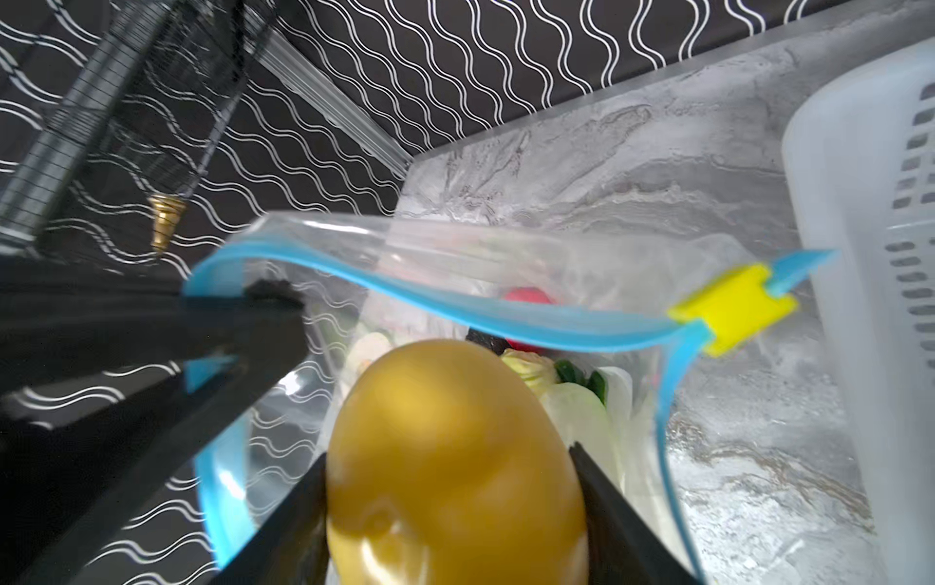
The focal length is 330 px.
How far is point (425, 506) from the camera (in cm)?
6.3
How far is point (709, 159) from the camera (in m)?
0.290
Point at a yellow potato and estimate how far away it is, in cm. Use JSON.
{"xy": [456, 502], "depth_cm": 6.3}
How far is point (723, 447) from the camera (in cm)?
22.1
